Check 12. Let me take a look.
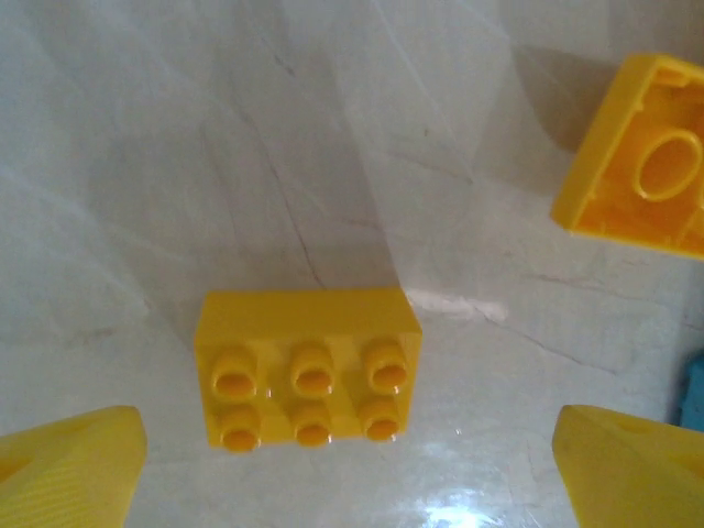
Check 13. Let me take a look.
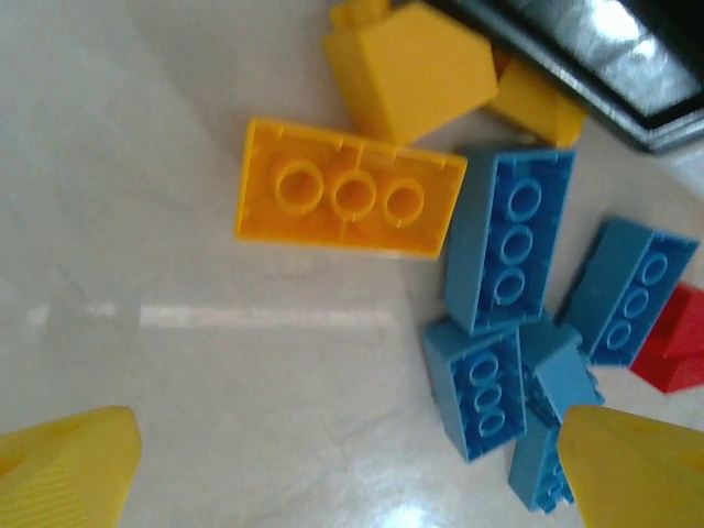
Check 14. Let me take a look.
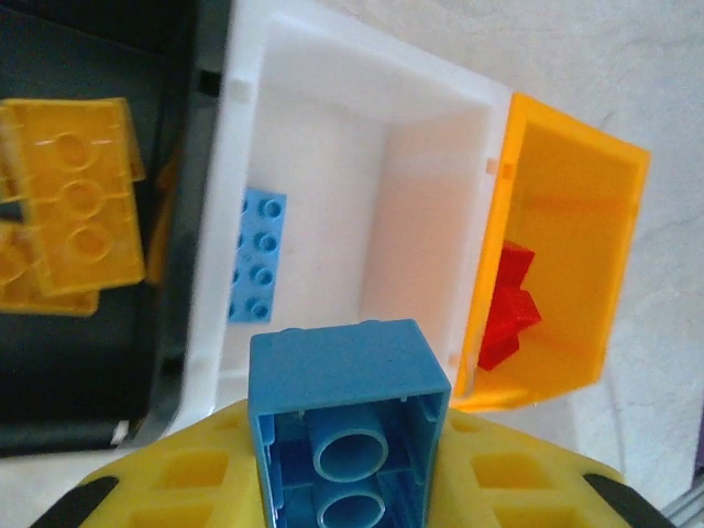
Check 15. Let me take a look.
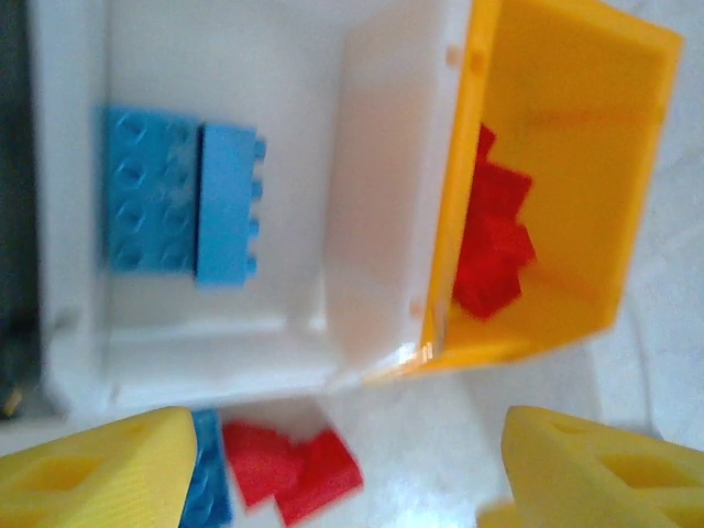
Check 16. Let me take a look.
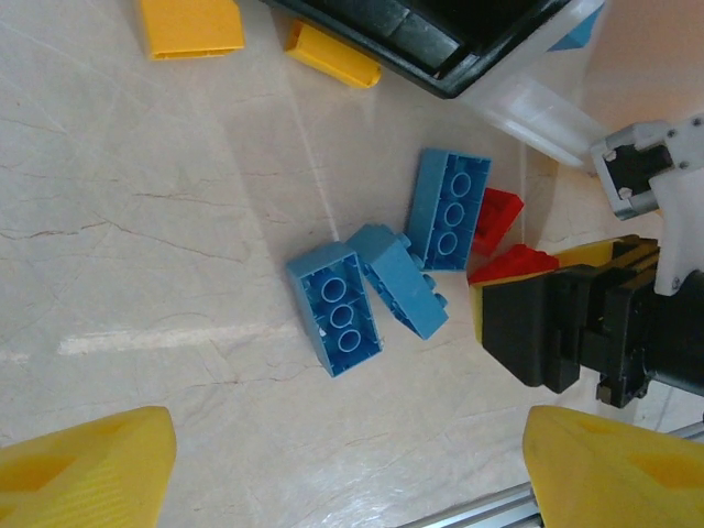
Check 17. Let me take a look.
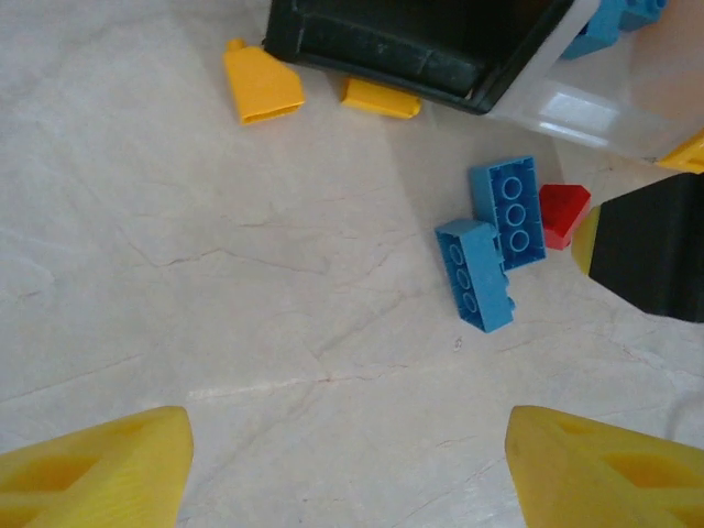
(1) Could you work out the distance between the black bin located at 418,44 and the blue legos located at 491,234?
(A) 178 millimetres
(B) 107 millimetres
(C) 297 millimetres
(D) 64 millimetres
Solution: (B) 107 millimetres
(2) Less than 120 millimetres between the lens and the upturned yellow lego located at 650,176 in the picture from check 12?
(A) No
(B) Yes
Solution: (B) Yes
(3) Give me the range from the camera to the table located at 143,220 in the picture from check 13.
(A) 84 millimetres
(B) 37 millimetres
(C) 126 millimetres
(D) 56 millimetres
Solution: (C) 126 millimetres
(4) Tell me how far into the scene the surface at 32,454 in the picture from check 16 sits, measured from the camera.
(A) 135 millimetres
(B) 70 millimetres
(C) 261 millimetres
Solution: (B) 70 millimetres
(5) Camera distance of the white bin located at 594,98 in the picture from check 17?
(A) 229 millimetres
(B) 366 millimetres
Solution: (A) 229 millimetres
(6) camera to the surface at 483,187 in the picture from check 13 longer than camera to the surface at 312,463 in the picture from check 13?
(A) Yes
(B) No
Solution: (B) No
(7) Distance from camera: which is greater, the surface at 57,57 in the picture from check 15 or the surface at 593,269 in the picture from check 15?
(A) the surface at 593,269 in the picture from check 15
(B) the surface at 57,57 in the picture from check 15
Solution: (A) the surface at 593,269 in the picture from check 15
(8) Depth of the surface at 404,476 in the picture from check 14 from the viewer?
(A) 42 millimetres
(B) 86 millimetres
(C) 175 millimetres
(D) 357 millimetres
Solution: (B) 86 millimetres
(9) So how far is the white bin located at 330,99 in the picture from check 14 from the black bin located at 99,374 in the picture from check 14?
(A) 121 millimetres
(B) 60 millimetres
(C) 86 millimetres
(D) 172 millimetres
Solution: (D) 172 millimetres
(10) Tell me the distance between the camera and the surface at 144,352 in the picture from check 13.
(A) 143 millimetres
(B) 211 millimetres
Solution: (A) 143 millimetres
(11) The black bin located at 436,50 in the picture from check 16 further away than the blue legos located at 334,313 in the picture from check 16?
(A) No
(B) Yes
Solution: (A) No
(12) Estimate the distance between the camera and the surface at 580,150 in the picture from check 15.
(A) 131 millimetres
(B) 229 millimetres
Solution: (B) 229 millimetres
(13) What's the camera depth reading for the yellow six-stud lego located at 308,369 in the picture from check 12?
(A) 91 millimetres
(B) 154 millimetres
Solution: (A) 91 millimetres
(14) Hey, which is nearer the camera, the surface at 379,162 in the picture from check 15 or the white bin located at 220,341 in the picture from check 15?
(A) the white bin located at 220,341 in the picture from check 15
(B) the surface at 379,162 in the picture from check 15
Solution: (B) the surface at 379,162 in the picture from check 15
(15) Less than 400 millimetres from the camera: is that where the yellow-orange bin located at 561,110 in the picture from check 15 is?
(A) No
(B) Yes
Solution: (B) Yes
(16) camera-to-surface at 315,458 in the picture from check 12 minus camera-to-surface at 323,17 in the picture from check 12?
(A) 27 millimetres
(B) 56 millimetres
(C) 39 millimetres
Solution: (B) 56 millimetres
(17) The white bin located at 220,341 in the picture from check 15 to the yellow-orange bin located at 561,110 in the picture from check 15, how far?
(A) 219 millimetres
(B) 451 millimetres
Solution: (A) 219 millimetres
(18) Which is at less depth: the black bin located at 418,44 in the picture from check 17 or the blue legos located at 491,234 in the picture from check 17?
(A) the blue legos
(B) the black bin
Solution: (B) the black bin
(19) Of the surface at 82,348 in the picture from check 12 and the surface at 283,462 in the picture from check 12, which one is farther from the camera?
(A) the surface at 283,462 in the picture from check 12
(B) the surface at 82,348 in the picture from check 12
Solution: (A) the surface at 283,462 in the picture from check 12
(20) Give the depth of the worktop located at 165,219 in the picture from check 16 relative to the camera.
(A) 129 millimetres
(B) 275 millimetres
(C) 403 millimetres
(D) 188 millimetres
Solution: (D) 188 millimetres
